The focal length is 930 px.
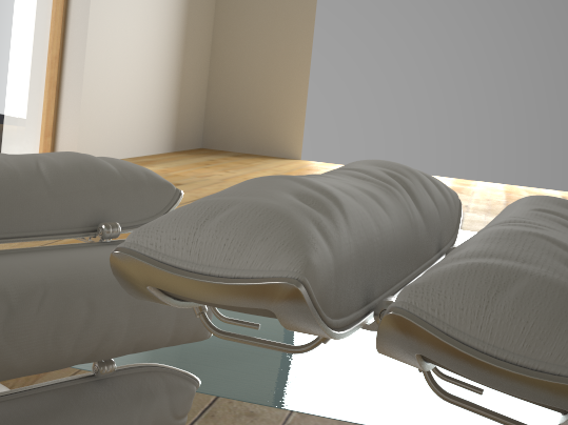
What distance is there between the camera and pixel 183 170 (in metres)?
4.99

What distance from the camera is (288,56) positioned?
6533mm

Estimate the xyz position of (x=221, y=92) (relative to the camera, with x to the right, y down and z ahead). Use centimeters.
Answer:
(-45, -87, 666)

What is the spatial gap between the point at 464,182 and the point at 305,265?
571 centimetres

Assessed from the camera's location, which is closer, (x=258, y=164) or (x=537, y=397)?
(x=537, y=397)

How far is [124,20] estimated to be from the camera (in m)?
5.05

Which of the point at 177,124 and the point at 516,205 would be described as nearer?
the point at 516,205

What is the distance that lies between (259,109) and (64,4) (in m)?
2.25

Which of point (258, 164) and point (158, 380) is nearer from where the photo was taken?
point (158, 380)

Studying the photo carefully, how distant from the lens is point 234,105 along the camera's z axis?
666 cm

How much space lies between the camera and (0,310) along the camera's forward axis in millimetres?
887

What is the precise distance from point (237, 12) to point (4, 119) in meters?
2.73

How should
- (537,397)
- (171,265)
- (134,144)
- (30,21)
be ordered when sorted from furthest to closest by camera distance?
1. (134,144)
2. (30,21)
3. (171,265)
4. (537,397)

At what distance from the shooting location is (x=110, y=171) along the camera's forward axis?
3.67 feet

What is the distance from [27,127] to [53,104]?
9.8 inches

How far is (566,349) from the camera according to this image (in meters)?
0.48

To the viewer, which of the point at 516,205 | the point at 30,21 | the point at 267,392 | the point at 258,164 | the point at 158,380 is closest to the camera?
the point at 516,205

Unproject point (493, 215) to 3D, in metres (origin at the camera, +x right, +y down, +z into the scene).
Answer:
(0.98, 0.01, 4.46)

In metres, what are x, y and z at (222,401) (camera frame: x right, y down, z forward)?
(-0.10, 0.30, 1.50)

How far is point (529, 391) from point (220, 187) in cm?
393

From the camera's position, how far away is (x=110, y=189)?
3.64 ft

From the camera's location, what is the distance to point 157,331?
1.05 metres

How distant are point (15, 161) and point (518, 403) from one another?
1022 millimetres
